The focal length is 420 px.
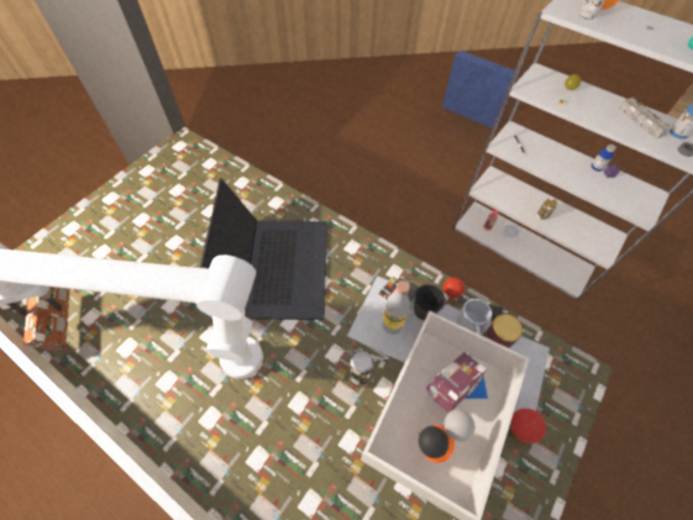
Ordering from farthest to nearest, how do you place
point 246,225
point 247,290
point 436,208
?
point 436,208 > point 246,225 > point 247,290

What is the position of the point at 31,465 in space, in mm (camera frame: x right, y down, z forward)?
(-1312, 853, 1733)

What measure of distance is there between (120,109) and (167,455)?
4.623 feet

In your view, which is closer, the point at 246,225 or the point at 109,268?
the point at 109,268

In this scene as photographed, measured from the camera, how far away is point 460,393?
975 mm

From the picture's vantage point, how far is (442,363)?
1.134 metres

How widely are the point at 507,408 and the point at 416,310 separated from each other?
1.065ft

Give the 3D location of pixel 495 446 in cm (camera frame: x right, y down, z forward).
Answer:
(33.2, 41.5, 94.3)

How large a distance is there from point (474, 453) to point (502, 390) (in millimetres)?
178

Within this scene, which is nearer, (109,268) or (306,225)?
(109,268)

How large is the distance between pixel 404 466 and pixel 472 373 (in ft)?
0.893

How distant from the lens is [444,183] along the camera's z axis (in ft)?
8.545

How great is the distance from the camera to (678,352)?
6.743 ft

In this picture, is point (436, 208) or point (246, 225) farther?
point (436, 208)

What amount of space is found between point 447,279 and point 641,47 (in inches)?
36.93

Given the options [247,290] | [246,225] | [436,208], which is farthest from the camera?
[436,208]

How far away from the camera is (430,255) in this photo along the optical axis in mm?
2322

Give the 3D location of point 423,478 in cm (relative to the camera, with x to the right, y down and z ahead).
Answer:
(17.8, 51.0, 98.9)

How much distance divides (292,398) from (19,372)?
163.6cm

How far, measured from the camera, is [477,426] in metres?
1.052

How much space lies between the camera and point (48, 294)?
3.318 ft

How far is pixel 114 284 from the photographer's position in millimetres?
772

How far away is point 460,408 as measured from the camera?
1074 mm
